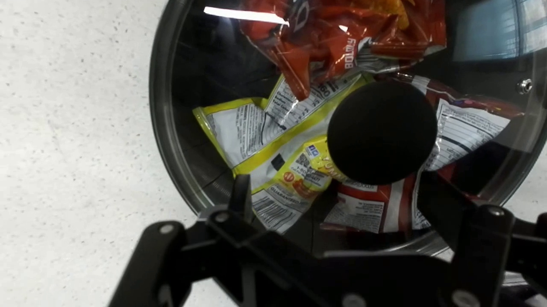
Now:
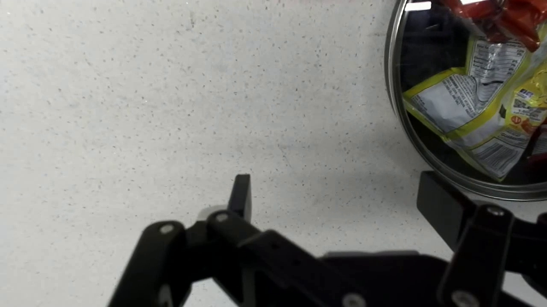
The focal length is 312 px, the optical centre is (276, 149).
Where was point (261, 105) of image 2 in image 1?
[33, 64]
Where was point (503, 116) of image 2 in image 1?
[277, 168]
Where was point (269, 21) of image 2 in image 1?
out of view
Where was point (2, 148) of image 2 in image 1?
out of view
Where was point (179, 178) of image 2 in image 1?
out of view
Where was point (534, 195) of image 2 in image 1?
hidden
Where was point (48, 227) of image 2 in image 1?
out of view
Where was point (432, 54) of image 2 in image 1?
[246, 75]
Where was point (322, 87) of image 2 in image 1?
[116, 69]
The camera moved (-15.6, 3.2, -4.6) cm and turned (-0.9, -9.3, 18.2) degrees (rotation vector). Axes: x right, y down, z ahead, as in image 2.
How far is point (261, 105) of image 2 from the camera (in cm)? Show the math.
In image 1: (33, 64)
Lens distortion: small
Without the rotation = (33, 64) rotated by (0.9, 9.3, -18.2) degrees = (92, 133)
Parallax in x = 92 − 261 = -169 px
Pixels from centre = 92 − 276 = -184 px
Depth = (focal length × move right − pixels from centre × move ahead) ÷ parallax = (312 × (-15.6) − (-184) × (-4.6)) ÷ (-169) = (-4867.2 − 846.4) ÷ (-169) = -5713.6 ÷ (-169) = 33.8 cm
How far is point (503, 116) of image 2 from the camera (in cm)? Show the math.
In image 1: (277, 168)
Lens distortion: small
Without the rotation = (277, 168) rotated by (0.9, 9.3, -18.2) degrees = (332, 154)
Parallax in x = 332 − 503 = -171 px
Pixels from centre = 332 − 276 = 56 px
Depth = (focal length × move right − pixels from centre × move ahead) ÷ parallax = (312 × (-15.6) − 56 × (-4.6)) ÷ (-171) = (-4867.2 − (-257.6)) ÷ (-171) = -4609.6 ÷ (-171) = 27.0 cm
